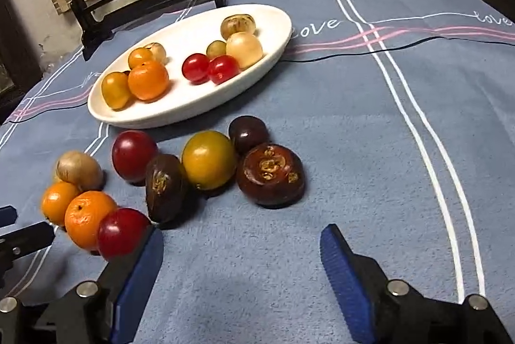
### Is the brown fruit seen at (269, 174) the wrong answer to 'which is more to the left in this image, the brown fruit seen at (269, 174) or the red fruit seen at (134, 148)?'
yes

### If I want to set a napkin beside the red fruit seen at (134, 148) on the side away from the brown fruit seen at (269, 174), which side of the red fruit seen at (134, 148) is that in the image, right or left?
left

